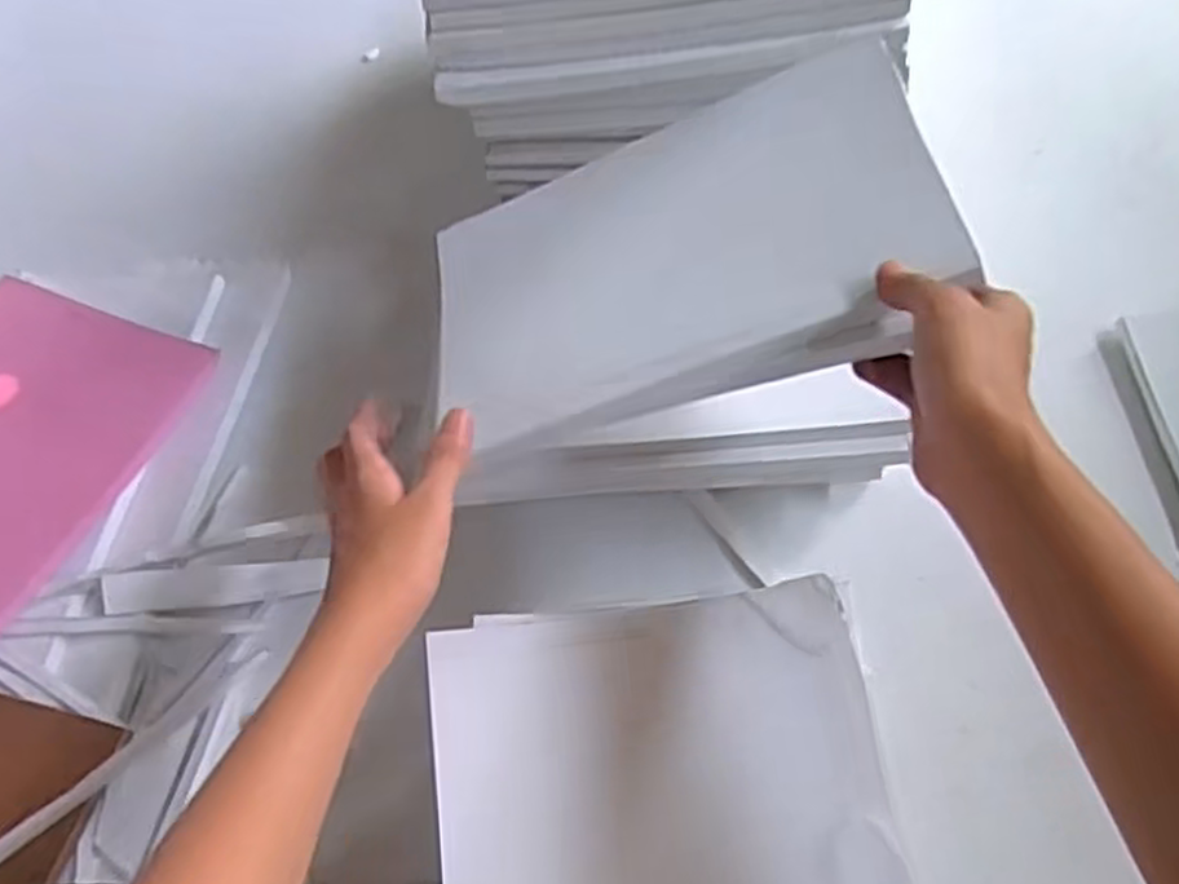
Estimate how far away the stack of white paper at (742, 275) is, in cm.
50.8
